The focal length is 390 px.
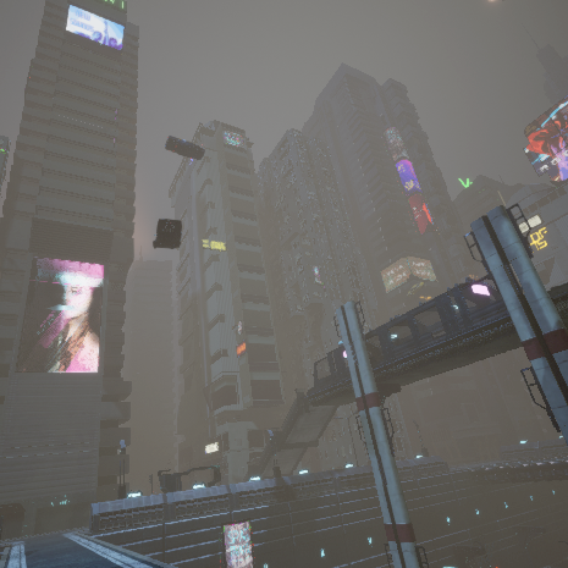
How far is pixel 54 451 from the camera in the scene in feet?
126

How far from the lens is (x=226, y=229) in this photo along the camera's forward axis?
2930 inches

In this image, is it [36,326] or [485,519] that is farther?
[36,326]

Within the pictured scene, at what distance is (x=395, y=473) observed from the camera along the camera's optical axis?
29118 millimetres

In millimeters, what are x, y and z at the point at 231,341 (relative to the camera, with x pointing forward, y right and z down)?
(64705, -9019, 9592)

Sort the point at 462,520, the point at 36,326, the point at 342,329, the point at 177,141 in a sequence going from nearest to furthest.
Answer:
1. the point at 342,329
2. the point at 177,141
3. the point at 462,520
4. the point at 36,326

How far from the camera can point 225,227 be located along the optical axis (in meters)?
75.0

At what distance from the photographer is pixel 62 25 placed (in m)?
69.5

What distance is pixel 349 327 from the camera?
34.5 meters

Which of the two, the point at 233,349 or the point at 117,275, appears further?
the point at 233,349

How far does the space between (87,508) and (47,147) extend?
44.0 meters

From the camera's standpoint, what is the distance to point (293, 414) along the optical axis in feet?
141

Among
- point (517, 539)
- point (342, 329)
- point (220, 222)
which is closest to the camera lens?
point (342, 329)

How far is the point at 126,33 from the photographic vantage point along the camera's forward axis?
77752 millimetres

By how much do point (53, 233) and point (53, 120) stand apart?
18122 millimetres

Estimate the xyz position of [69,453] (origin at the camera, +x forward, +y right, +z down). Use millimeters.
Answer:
(38880, -22310, 17534)

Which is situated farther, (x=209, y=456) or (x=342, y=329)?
(x=209, y=456)

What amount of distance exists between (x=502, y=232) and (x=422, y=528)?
3645 cm

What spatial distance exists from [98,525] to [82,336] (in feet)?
130

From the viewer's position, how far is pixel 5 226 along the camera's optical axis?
48311 mm

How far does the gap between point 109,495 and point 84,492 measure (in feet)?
13.7

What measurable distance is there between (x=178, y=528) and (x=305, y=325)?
50.5 meters

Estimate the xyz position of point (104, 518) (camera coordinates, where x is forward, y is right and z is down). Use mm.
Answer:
(29588, -14116, 18317)
